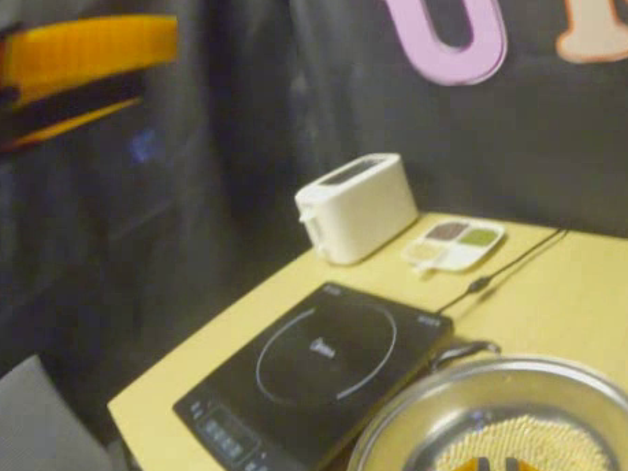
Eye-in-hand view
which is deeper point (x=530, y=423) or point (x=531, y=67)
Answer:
Point (x=531, y=67)
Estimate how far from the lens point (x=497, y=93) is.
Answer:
63.2 cm
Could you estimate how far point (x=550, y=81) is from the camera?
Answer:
54.7 cm
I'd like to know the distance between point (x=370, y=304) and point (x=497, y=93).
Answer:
42.4 cm
